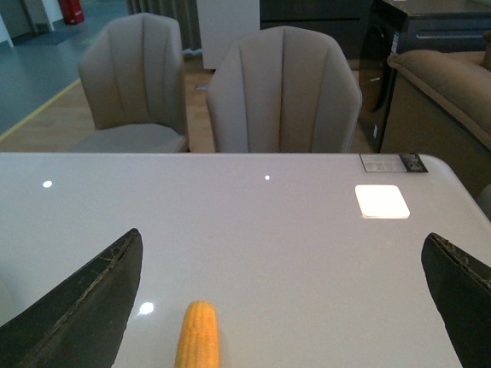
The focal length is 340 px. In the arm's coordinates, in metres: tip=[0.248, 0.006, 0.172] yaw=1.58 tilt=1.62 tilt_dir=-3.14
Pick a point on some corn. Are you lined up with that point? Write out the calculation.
Corn: pixel (197, 334)
Spot straight below the gripper: below the picture
Error right in the picture ~ -0.078 m
Error up in the picture ~ 0.169 m
Picture right, in the arm's axes = (cos(yaw), sin(yaw)) = (cos(1.58), sin(1.58)) = (-0.009, 1.000)
Picture up, in the arm's axes = (-sin(yaw), cos(yaw)) = (-1.000, -0.009)
Move = error right * picture right + error up * picture up = -0.078 * (-0.009, 1.000) + 0.169 * (-1.000, -0.009) = (-0.168, -0.080) m
Target = tip + move = (0.248, 0.006) + (-0.168, -0.080) = (0.080, -0.074) m
Distance to move = sqrt((-0.168)**2 + (-0.080)**2) = 0.186 m
Lined up (within 0.02 m)? 0.186 >= 0.02, so no
